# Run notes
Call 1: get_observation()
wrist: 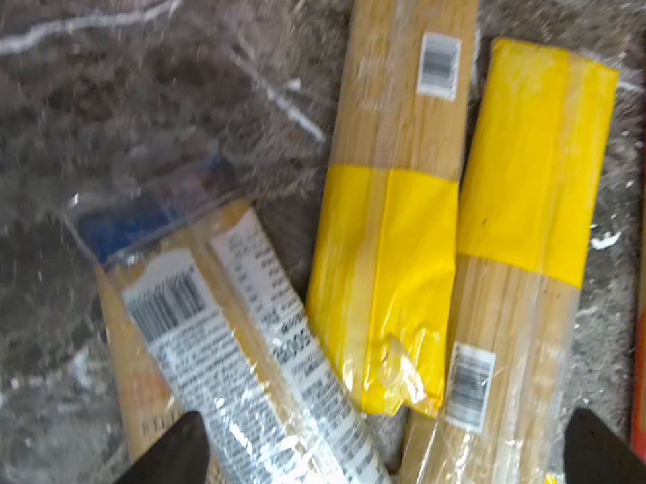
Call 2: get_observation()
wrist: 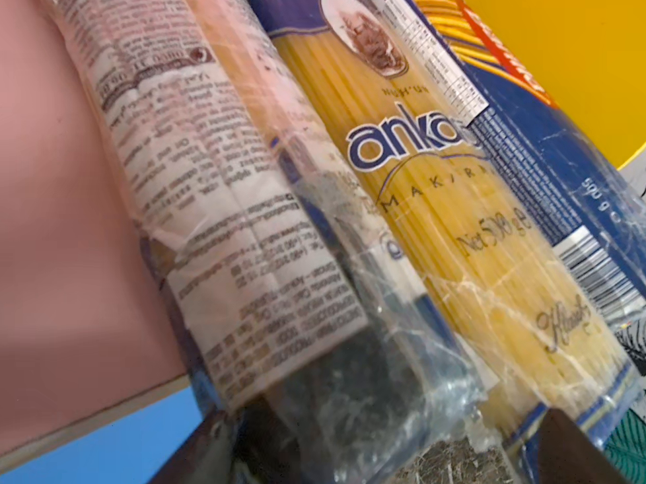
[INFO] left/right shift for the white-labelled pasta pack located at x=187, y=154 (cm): 5 left
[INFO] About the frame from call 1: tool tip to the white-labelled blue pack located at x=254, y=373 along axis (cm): 8
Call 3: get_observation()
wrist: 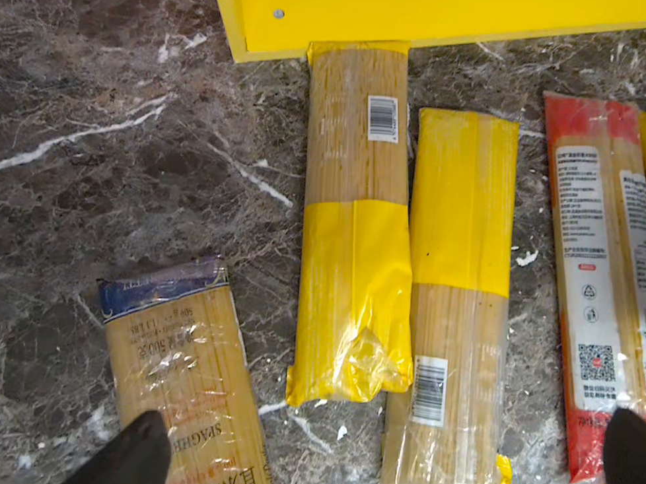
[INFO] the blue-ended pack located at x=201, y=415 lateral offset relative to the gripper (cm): 11 left
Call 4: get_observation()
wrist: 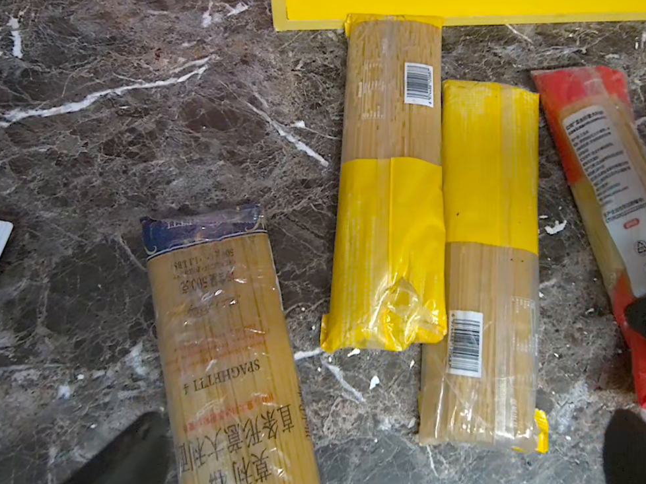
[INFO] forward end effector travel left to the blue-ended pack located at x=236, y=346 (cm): 14
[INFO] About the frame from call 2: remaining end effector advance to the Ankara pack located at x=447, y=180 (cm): 8
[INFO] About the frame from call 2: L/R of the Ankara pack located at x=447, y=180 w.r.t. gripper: right
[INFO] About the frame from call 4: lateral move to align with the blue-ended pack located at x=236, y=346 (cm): 9 left
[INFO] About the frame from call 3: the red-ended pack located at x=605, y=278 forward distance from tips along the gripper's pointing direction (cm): 21
